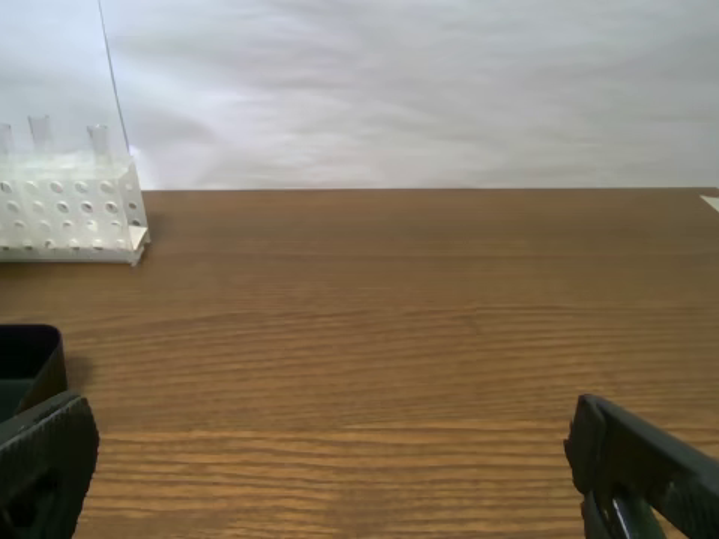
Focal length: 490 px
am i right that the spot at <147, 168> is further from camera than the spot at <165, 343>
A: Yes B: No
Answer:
A
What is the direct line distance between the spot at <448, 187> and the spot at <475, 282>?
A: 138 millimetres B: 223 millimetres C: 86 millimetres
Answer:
B
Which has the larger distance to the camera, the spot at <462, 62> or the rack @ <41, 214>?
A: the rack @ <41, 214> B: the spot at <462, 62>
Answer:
B
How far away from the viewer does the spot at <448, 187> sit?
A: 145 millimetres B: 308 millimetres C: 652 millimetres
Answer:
C
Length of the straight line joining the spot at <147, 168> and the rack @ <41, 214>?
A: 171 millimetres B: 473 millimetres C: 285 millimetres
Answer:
A
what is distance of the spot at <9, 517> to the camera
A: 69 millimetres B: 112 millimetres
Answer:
A
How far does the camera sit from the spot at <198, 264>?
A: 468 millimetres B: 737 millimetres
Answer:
A
